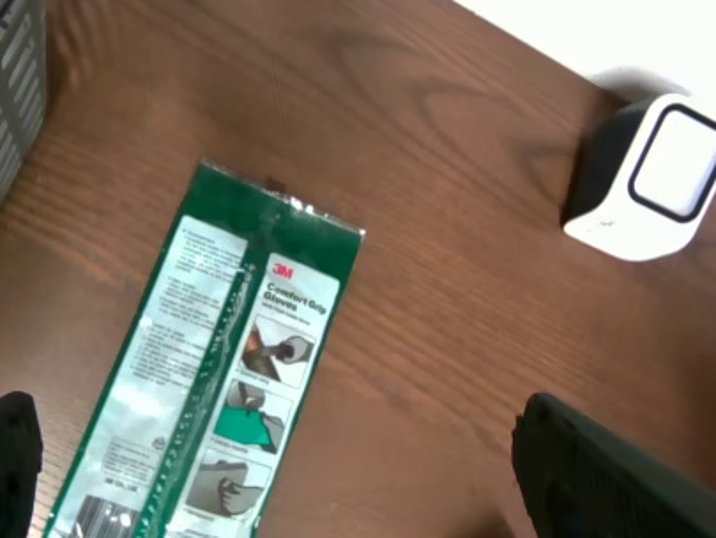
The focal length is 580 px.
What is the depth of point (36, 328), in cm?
39.2
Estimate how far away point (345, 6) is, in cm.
49.2
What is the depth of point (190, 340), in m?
0.41
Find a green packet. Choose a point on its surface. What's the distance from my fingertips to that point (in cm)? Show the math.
Where the fingertips would meet: at (270, 424), depth ≈ 9.5 cm
Green packet: at (195, 416), depth ≈ 39.5 cm
Forward = object depth − fingertip depth = 39.5 − 9.5 = 30.0 cm
Right of the fingertips ≈ -5.5 cm
Down from the fingertips ≈ 10.1 cm
Total distance = √(forward² + right² + down²) = √(30.0² + (-5.5)² + 10.1²) = 32.1 cm
